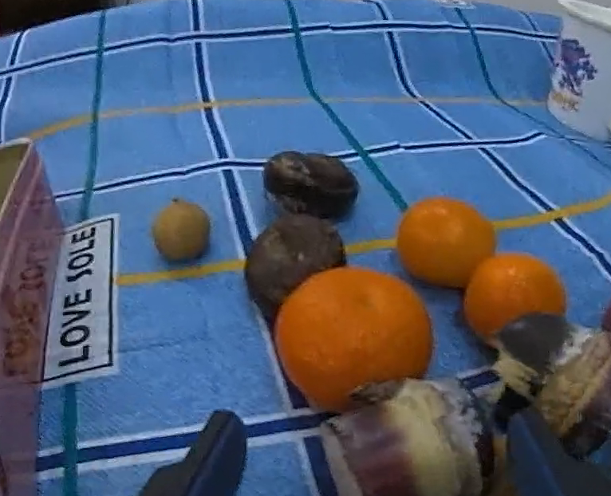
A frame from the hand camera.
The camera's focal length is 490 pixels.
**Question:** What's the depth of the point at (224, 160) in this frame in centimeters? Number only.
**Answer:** 26.2

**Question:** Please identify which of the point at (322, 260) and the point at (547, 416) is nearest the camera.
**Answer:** point at (547, 416)

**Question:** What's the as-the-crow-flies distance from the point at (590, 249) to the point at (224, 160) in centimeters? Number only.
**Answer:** 19.5

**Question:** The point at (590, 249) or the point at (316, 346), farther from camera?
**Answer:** point at (590, 249)

